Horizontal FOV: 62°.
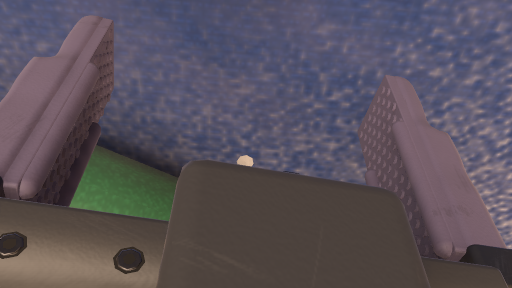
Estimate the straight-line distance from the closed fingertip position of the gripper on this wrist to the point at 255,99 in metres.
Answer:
0.064

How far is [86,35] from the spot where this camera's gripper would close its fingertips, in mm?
56

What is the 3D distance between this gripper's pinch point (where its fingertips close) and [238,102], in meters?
0.066

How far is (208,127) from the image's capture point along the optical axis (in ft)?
0.766

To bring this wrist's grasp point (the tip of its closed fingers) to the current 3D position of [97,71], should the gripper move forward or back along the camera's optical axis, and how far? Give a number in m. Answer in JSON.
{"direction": "back", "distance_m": 0.036}

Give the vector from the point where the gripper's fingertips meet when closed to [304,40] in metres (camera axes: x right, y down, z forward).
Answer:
(0.026, -0.025, 0.042)

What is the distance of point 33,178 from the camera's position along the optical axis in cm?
8.8

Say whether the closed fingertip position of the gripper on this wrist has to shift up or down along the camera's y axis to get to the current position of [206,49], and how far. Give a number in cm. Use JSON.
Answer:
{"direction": "up", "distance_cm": 2.2}

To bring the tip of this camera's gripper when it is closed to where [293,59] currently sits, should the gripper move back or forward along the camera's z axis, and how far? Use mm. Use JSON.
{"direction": "forward", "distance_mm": 49}

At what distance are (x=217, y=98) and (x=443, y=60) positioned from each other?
0.366 feet

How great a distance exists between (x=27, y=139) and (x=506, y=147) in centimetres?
23.6

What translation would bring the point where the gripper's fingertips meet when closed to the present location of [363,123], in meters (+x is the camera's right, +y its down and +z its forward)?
(0.044, 0.015, 0.008)

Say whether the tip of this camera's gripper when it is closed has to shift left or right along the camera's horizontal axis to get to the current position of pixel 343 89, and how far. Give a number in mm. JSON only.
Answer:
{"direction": "right", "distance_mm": 47}

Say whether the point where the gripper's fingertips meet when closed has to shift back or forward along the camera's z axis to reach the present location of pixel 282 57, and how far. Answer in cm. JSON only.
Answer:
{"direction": "forward", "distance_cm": 4.8}

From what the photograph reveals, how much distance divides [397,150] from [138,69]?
135mm

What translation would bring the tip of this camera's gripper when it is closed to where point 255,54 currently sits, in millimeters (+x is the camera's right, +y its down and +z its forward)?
(3, -20, 48)

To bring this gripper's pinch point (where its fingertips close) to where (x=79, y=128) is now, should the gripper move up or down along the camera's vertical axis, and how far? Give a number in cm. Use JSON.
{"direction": "down", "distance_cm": 1.9}

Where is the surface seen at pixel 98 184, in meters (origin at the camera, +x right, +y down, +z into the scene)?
(-0.078, 0.020, 0.212)

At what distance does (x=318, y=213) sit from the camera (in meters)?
0.053

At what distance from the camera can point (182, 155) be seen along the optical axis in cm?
24.8
